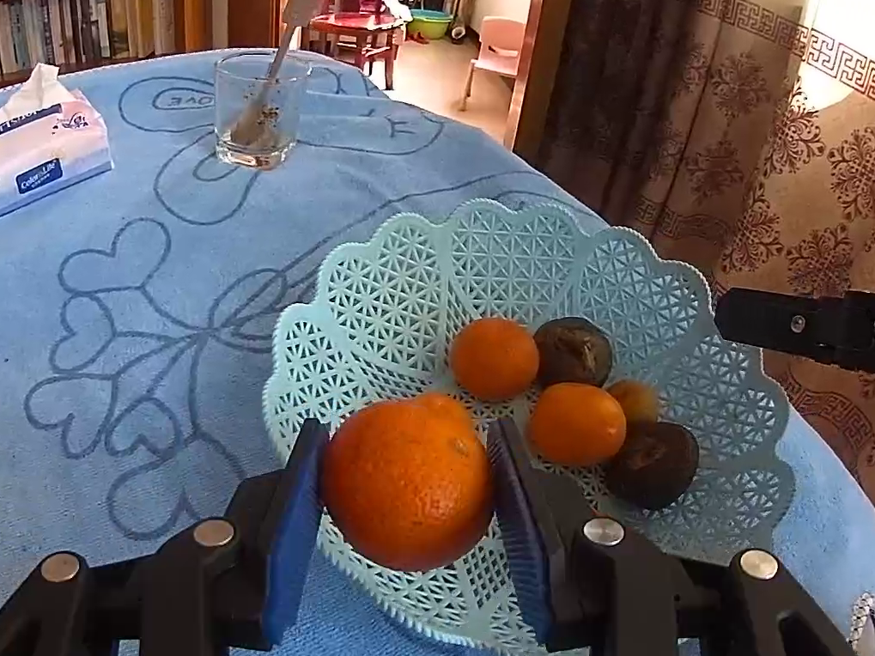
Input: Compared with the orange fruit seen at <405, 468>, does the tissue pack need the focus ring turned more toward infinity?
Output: yes
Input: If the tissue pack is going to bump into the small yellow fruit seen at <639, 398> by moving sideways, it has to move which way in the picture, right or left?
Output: right
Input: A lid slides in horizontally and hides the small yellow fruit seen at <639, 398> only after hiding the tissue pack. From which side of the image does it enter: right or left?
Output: left
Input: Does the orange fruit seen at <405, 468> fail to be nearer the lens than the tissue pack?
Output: no
